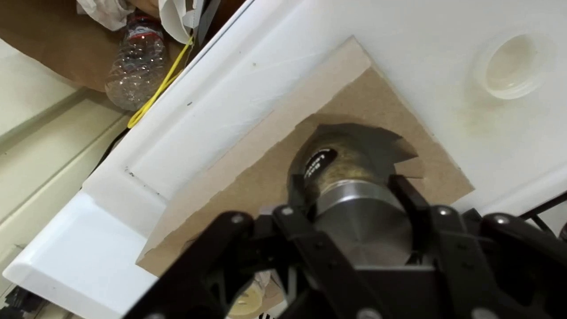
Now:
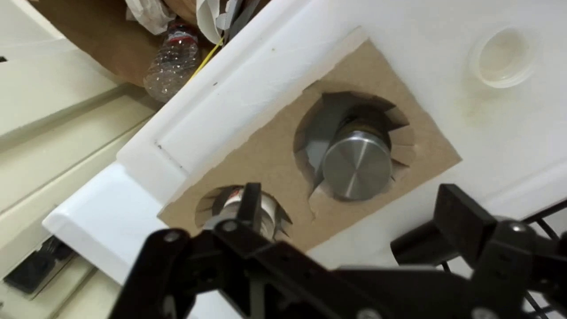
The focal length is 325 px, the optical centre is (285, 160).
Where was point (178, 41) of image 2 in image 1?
[140, 38]
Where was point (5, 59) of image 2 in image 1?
out of view
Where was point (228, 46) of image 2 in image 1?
[202, 62]
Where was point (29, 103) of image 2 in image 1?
out of view
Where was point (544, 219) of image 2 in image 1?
[538, 214]
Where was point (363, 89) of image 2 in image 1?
[367, 122]
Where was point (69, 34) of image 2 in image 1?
[10, 39]
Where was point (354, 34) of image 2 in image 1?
[347, 47]
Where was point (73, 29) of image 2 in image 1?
[14, 32]
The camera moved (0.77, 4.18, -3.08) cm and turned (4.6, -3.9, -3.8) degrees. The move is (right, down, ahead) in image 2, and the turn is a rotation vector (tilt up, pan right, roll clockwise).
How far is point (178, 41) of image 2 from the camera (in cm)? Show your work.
Same point in image 1: (140, 38)
Lens distortion: small
Without the rotation = (140, 38) rotated by (-4.6, 3.9, 3.8) degrees = (176, 62)
Disparity in y = 62 − 41 = 21 px
Pixels from centre = 62 − 160 = -98 px
Depth = (focal length × move down − pixels from centre × move ahead) / disparity = (325 × 4.18 − (-98) × (-3.08)) / 21 = (1358.5 − 301.84) / 21 = 1056.66 / 21 = 50.3 cm
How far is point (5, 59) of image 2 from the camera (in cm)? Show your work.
Same point in image 1: out of view, so can't triangulate
Depth by eye ≈ 44.4 cm
